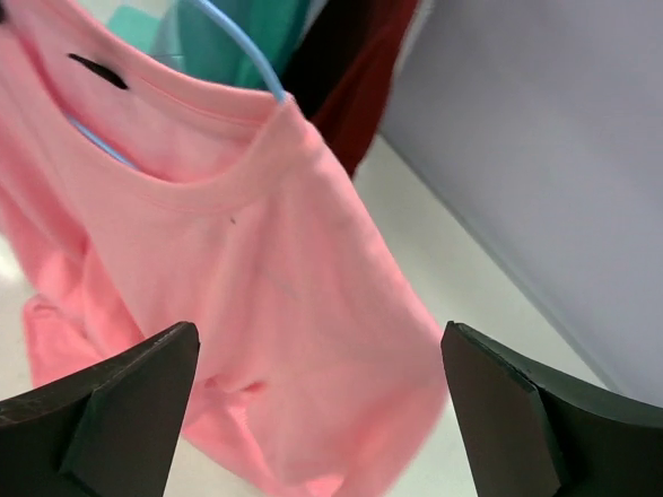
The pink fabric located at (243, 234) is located 3.1 in from the end effector's fingertips.
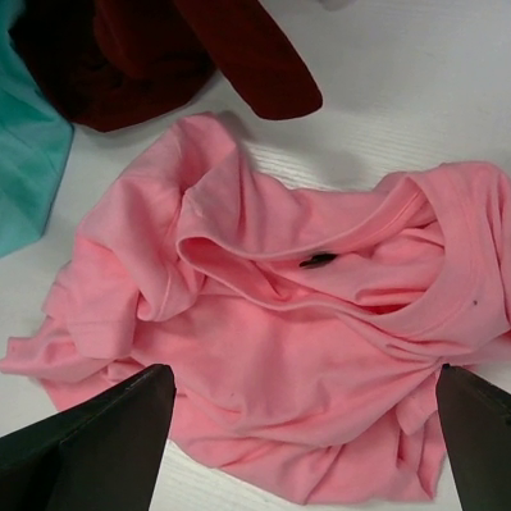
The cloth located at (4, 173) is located 15.4 in from the end effector's fingertips.
